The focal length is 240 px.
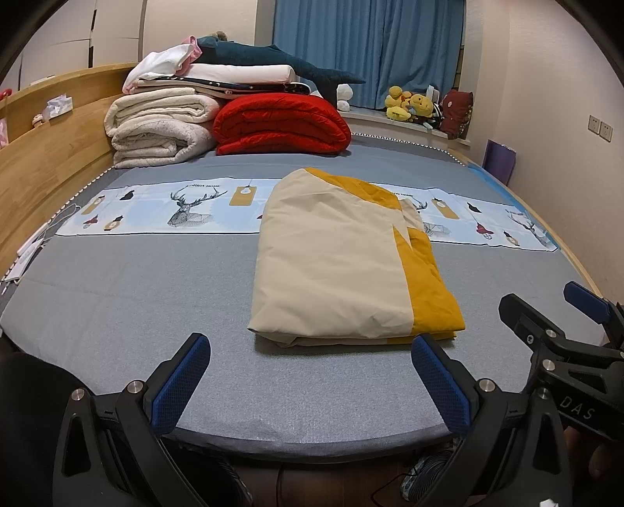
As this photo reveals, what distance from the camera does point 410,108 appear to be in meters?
1.24

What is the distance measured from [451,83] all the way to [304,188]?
221.0 cm

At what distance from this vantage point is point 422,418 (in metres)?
0.23

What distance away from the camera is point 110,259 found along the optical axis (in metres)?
0.40

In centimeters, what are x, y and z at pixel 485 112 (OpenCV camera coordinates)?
(114.6, -99.5, 100.7)

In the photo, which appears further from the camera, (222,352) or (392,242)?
(392,242)

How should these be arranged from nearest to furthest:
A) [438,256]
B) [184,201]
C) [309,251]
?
1. [309,251]
2. [438,256]
3. [184,201]

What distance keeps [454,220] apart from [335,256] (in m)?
0.48

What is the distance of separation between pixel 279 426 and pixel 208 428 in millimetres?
84

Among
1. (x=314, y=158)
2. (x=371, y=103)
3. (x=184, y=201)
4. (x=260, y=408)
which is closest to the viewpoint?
(x=260, y=408)

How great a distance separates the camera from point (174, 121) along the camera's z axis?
749 millimetres

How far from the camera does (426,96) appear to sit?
4.723 ft

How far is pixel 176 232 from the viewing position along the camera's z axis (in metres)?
0.48

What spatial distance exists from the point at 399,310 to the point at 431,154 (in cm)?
133.8

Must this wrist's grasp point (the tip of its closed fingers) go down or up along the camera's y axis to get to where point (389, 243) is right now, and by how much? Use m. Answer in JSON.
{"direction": "up", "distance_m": 0.069}

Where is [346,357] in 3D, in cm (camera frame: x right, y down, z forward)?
(4.8, 12.2, 29.7)

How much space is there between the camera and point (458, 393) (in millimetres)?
66

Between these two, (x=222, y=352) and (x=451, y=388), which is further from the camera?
(x=222, y=352)

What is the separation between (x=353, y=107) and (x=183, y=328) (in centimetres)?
196.5

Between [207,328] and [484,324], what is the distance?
1.503 feet

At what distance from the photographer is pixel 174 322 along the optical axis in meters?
0.32

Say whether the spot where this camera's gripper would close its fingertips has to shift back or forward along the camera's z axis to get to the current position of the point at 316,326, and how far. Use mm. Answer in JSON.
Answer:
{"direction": "forward", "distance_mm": 141}

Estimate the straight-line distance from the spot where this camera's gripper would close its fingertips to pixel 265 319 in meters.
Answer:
0.15

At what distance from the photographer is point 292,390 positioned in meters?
0.26

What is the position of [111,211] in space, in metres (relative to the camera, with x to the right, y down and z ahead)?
(-0.630, -0.169, 0.557)

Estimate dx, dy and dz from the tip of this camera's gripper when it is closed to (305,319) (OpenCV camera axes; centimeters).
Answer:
(-0.5, 2.8, 14.2)
